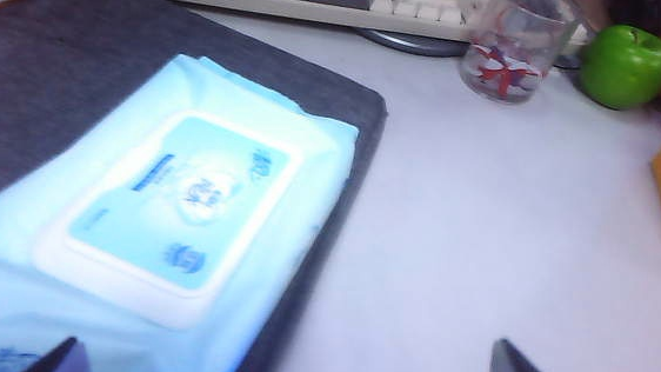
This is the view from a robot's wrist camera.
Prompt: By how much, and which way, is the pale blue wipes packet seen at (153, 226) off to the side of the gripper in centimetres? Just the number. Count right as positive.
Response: -6.6

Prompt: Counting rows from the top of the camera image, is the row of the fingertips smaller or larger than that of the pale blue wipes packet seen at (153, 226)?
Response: larger

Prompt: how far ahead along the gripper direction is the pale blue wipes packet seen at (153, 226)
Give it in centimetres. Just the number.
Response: 10.5

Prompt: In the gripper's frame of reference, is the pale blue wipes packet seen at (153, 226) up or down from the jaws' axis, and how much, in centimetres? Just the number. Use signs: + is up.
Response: -5.9

